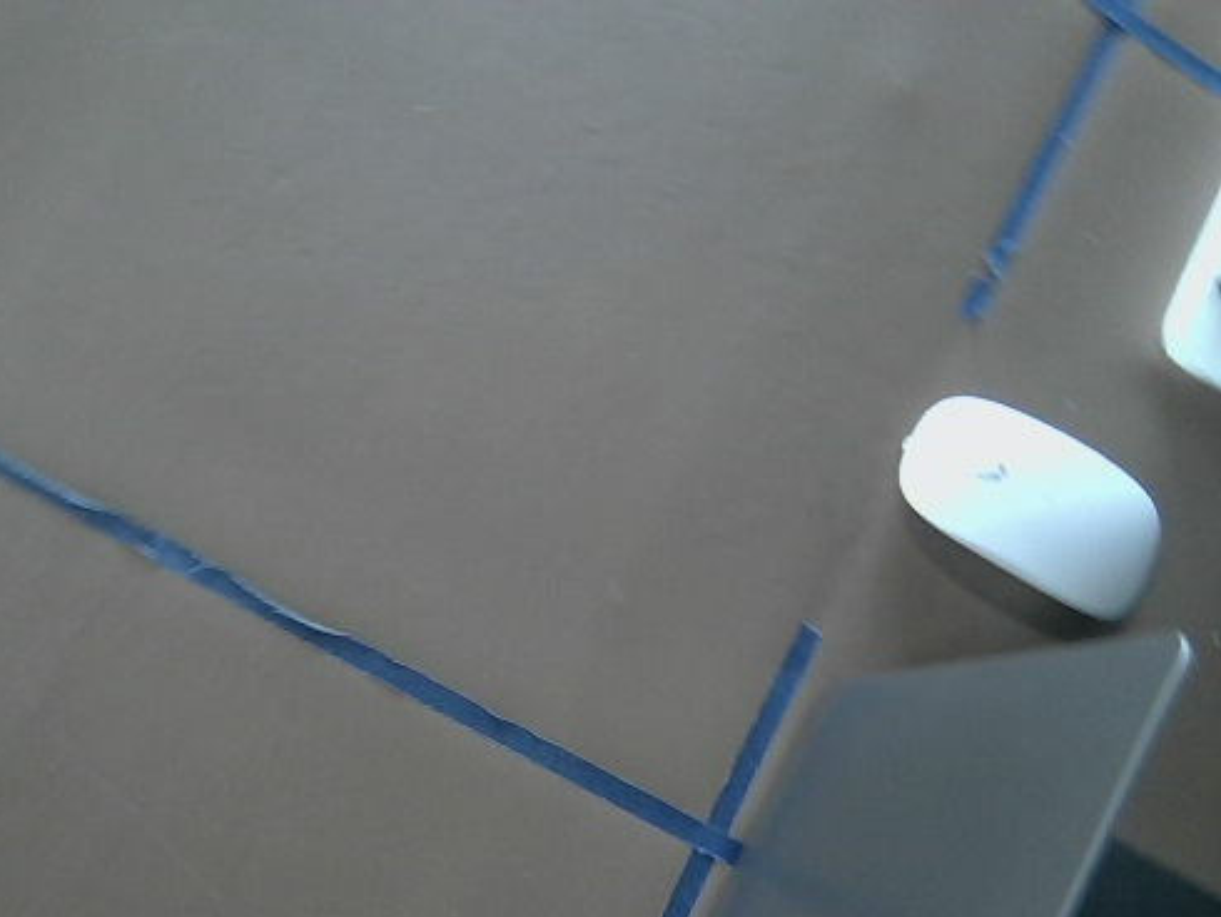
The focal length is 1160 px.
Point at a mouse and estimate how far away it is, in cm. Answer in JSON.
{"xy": [1020, 492], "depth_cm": 45.3}
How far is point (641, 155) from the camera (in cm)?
45.7
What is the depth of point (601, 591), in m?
0.441
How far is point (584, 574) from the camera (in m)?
0.440
